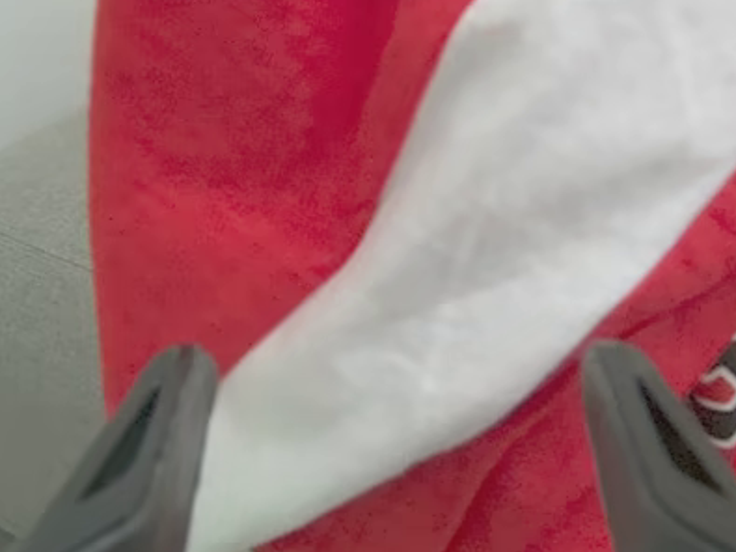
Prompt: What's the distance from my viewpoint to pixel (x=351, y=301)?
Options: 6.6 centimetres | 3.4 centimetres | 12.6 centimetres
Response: 12.6 centimetres

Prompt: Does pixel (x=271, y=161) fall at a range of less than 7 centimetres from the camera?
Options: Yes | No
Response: No

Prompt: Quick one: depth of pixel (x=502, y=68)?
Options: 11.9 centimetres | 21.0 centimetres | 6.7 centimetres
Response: 11.9 centimetres

